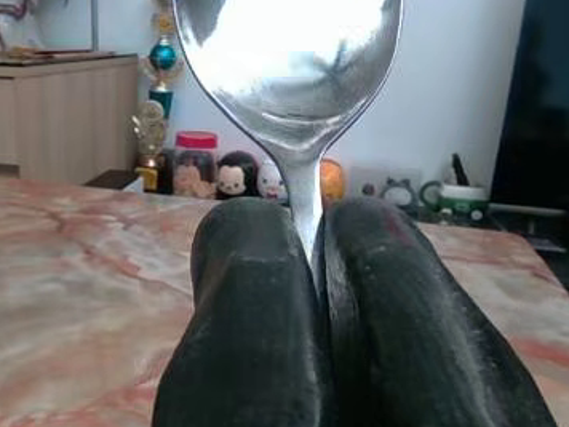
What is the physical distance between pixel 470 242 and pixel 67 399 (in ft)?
1.924

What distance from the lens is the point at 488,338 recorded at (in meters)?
0.069

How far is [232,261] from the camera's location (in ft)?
0.251

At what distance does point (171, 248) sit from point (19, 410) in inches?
13.67

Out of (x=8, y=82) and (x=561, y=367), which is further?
(x=8, y=82)

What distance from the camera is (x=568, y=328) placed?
24.15 inches

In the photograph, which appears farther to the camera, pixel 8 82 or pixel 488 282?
pixel 8 82

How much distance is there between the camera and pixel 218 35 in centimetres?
10.9

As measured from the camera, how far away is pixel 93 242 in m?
0.732

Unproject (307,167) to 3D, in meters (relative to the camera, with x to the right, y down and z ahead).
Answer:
(0.003, -0.007, 0.106)

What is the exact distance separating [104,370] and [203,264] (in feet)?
1.350

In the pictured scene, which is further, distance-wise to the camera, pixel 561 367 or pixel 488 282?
pixel 488 282

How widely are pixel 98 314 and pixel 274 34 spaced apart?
0.486 metres

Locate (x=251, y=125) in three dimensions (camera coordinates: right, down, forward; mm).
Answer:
(-6, -15, 107)

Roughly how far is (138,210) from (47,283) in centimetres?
28.8

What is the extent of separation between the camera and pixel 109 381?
0.446 meters

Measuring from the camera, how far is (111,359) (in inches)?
18.83

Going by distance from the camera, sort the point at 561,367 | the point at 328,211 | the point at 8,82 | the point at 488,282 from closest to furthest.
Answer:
the point at 328,211
the point at 561,367
the point at 488,282
the point at 8,82

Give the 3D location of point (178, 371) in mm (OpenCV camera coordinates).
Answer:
(-11, 16, 63)

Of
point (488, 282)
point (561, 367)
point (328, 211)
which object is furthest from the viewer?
point (488, 282)

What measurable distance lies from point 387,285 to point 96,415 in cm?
38.3

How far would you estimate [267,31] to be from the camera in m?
0.110

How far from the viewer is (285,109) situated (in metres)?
0.109
